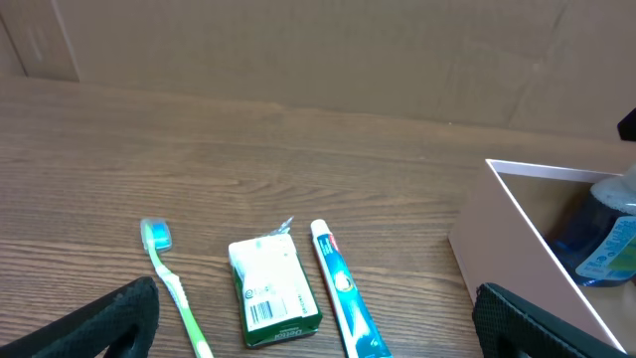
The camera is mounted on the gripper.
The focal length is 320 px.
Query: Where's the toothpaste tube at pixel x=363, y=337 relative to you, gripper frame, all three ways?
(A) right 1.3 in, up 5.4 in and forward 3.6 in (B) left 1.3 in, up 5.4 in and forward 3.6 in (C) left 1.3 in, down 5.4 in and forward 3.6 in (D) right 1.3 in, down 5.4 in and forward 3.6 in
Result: (D) right 1.3 in, down 5.4 in and forward 3.6 in
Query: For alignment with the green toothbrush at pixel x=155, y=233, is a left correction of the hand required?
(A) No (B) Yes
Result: (B) Yes
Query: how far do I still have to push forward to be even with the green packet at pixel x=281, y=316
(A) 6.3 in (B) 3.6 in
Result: (B) 3.6 in
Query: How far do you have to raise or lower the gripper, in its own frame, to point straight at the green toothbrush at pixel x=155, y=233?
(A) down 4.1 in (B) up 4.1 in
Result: (A) down 4.1 in
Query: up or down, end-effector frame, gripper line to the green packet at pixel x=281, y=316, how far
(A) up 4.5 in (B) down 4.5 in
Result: (B) down 4.5 in
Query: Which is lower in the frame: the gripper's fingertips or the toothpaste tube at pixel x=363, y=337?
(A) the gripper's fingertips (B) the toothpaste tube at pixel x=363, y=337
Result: (B) the toothpaste tube at pixel x=363, y=337
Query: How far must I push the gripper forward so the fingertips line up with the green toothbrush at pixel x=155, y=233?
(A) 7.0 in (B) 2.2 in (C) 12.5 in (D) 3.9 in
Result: (A) 7.0 in
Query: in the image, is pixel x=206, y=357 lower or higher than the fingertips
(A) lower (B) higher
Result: (A) lower
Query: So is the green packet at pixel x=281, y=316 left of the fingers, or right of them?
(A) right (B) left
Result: (B) left
